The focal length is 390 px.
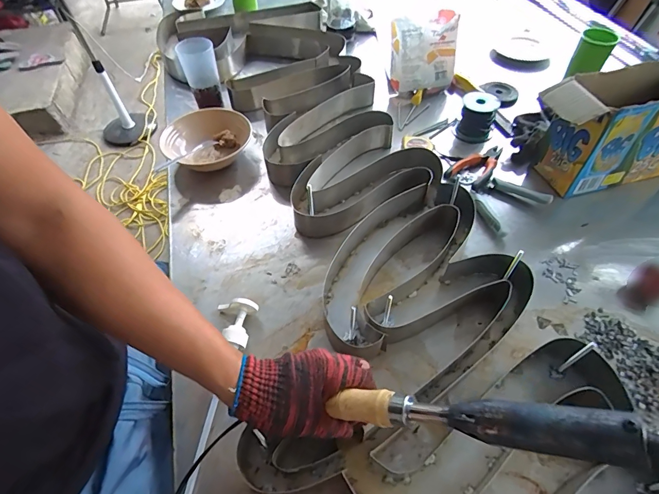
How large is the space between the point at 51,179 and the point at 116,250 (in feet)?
0.25

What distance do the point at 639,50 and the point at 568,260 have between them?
0.76 metres

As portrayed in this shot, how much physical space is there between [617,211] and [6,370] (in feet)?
2.75

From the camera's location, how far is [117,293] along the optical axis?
348 millimetres

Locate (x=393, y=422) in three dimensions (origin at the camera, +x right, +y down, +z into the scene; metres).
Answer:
(0.055, 0.152, 0.334)

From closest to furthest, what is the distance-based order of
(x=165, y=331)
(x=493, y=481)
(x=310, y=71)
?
(x=165, y=331) → (x=493, y=481) → (x=310, y=71)

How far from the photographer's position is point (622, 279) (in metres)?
0.57

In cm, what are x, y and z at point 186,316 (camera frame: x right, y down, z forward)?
(-13.6, 6.6, 36.8)

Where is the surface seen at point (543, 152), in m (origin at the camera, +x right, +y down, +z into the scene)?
(0.386, -0.171, 0.694)

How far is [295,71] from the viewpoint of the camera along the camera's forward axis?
895mm

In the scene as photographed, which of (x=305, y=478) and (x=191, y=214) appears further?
(x=191, y=214)

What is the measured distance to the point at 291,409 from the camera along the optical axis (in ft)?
1.17

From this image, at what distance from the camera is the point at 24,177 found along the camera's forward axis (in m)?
0.31

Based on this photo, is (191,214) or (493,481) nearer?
(493,481)

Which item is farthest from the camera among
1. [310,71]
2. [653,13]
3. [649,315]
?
[653,13]

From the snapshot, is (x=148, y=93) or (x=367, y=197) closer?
(x=367, y=197)

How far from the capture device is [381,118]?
29.99 inches

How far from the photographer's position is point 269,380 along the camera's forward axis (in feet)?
1.19

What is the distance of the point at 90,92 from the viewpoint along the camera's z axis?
228.2 cm

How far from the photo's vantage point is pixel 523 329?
529 millimetres

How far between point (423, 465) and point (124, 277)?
36.9 centimetres

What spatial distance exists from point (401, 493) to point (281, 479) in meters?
0.13

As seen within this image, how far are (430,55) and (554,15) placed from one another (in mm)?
601
